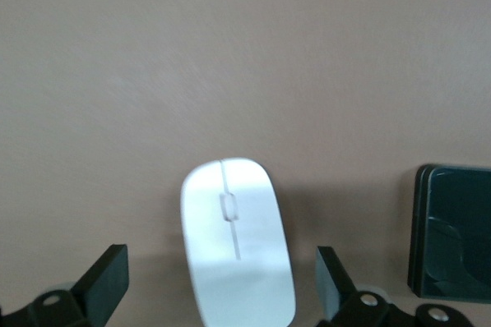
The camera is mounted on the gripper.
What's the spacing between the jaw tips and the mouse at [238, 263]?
2.8 centimeters
